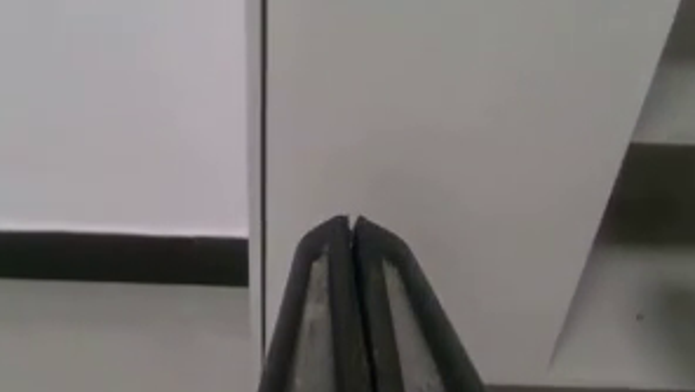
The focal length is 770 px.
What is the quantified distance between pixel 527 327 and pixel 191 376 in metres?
0.399

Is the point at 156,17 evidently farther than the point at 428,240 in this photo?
Yes

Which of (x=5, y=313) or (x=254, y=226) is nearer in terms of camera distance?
(x=254, y=226)

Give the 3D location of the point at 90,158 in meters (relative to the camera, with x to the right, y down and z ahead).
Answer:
(-0.305, -0.044, 0.886)

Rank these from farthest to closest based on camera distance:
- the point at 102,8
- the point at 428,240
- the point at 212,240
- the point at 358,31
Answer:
the point at 212,240 → the point at 102,8 → the point at 428,240 → the point at 358,31

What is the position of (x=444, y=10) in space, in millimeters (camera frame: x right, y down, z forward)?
(60, -118, 514)

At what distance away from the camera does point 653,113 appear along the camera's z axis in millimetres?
681

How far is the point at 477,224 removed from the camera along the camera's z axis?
617mm

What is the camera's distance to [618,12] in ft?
1.715

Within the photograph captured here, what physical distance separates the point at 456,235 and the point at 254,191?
0.166 meters

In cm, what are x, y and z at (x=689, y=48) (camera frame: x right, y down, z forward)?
(33.4, -14.4, 80.1)

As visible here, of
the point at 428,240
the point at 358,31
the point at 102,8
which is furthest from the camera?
the point at 102,8

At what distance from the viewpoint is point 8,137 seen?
86.5 cm

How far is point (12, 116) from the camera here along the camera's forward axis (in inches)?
33.60

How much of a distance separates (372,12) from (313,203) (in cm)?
15.3

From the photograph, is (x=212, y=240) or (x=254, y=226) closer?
(x=254, y=226)

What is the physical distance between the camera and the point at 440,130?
565 mm

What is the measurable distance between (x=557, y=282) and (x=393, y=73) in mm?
247

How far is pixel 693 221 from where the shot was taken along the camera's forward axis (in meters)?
0.925

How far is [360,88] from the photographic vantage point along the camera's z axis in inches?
21.28

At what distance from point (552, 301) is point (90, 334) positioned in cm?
54.8

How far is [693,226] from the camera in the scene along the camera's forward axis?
919 millimetres

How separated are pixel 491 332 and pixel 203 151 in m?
0.400
